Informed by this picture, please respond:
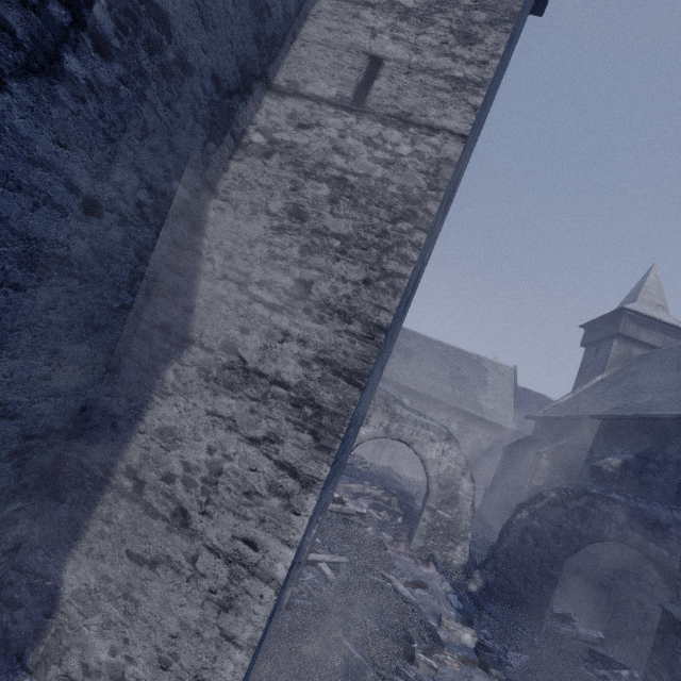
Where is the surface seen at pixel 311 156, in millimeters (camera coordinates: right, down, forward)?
(-341, -2137, 3965)

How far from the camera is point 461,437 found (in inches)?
1121

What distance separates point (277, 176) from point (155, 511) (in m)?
3.75

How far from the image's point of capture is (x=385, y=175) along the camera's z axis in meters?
3.81

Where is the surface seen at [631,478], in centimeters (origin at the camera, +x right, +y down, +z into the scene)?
(992, 470, 1161)

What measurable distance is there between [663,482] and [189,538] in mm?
13854

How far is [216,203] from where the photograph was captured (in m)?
3.96

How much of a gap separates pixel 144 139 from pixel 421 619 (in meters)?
8.56

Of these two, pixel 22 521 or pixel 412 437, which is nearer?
pixel 22 521

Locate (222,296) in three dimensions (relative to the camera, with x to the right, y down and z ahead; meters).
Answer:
(-1.27, -0.48, 3.69)

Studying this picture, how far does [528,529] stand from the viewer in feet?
30.0

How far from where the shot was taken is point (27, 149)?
88.4 inches

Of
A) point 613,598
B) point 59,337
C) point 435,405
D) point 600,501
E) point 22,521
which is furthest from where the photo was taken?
point 435,405

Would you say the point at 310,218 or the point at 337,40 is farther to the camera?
the point at 337,40

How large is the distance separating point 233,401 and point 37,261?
1.91 meters

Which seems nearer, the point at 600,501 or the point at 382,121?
the point at 382,121

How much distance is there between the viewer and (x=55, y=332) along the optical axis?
9.43ft

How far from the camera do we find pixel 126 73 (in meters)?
2.64

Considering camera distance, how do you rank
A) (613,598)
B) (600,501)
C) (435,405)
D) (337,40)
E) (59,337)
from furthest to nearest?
(435,405)
(613,598)
(600,501)
(337,40)
(59,337)

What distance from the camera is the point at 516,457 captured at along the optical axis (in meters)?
20.3

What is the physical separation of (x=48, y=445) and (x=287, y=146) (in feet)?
13.1

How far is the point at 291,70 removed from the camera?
14.0 ft

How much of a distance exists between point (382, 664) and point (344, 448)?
3466mm
